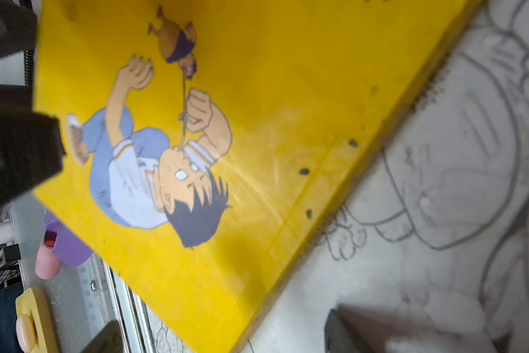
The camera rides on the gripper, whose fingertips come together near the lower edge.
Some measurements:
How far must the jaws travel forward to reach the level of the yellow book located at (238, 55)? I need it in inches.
Around 1.1 in.
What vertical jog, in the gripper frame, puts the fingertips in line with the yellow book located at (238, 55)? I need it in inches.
Up 3.1 in.
